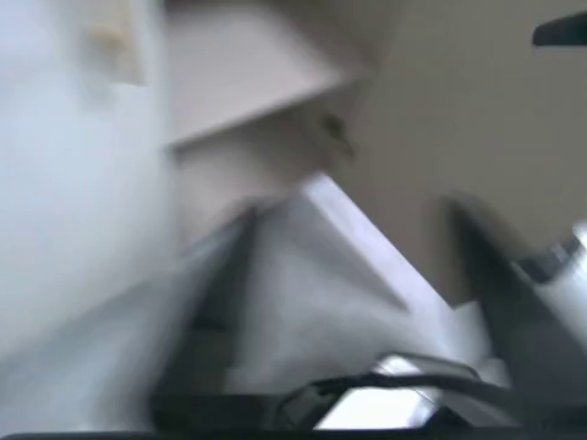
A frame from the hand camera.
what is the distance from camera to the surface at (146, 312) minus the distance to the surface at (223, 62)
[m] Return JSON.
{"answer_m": 0.249}
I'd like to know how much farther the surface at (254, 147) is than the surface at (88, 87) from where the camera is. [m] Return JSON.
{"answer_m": 0.483}
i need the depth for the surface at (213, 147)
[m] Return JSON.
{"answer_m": 0.767}
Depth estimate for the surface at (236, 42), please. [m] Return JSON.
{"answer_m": 0.538}
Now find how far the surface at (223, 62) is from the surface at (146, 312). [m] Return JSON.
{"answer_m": 0.485}
